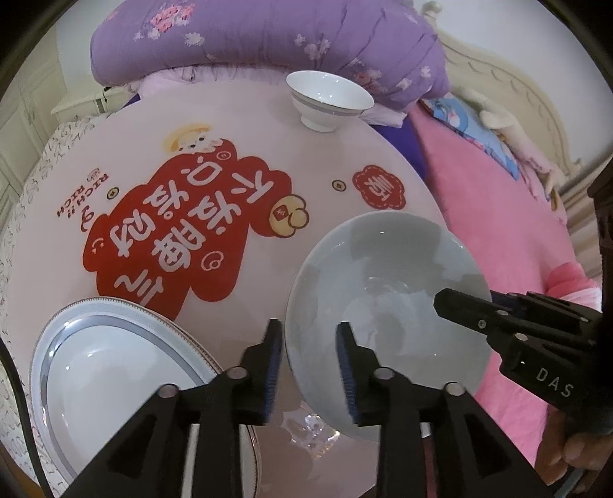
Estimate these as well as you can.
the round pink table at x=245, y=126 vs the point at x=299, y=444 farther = The round pink table at x=245, y=126
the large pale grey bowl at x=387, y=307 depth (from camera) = 21 centimetres
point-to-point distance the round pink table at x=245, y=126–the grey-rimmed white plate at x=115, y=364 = 34 centimetres
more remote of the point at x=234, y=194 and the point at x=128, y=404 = The point at x=234, y=194
